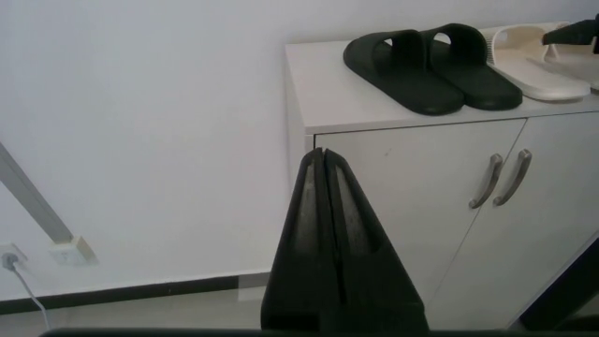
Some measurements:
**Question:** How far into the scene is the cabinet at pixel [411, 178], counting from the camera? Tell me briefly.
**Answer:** The cabinet at pixel [411, 178] is at a depth of 36.3 centimetres.

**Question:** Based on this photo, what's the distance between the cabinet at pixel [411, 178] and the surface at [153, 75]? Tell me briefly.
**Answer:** Straight-line distance, the cabinet at pixel [411, 178] to the surface at [153, 75]: 44.9 centimetres.

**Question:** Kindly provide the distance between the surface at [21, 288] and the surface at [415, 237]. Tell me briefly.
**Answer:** The estimated distance from the surface at [415, 237] to the surface at [21, 288] is 101.5 centimetres.

